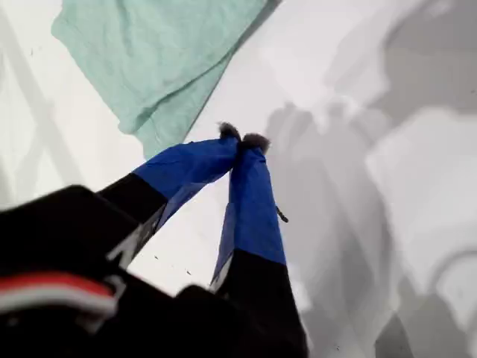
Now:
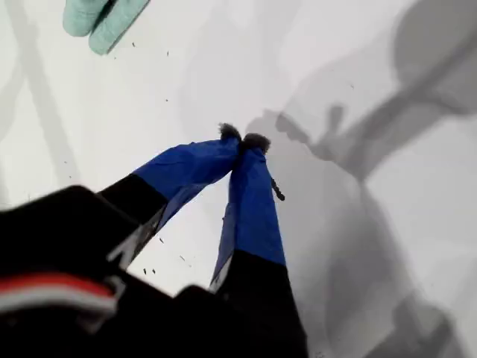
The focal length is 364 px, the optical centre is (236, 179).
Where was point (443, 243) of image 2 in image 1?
[435, 241]
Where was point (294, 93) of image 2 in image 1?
[303, 139]
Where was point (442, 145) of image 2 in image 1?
[421, 165]
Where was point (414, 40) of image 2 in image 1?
[387, 93]
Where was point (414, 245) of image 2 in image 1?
[413, 245]
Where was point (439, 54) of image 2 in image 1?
[407, 101]
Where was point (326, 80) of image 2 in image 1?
[326, 127]
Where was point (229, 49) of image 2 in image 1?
[248, 111]
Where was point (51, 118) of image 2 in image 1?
[93, 182]
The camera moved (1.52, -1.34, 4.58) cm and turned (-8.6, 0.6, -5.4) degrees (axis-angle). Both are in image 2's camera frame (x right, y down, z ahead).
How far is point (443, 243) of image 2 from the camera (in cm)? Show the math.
Same point in image 1: (435, 241)
Lens distortion: small
With the camera's turn undone = (435, 241) rotated by (8.6, -0.6, 5.4) degrees = (423, 203)
Disparity in y = 203 - 243 = -40 px
Pixels from centre = 203 - 179 = 24 px
Depth = (focal length * move down - pixels from centre * move ahead) / disparity = (364 * (-1.34) - 24 * 4.58) / (-40) = (-487.76 - 109.92) / (-40) = -597.68 / (-40) = 14.9 cm
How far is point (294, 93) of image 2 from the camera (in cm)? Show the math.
Same point in image 1: (303, 139)
Lens distortion: small
With the camera's turn undone = (303, 139) rotated by (8.6, -0.6, 5.4) degrees = (307, 89)
Disparity in x = 307 - 294 = 13 px
Pixels from centre = 307 - 236 = 71 px
Depth = (focal length * move right - pixels from centre * move ahead) / disparity = (364 * 1.52 - 71 * 4.58) / 13 = (553.28 - 325.18) / 13 = 228.1 / 13 = 17.5 cm
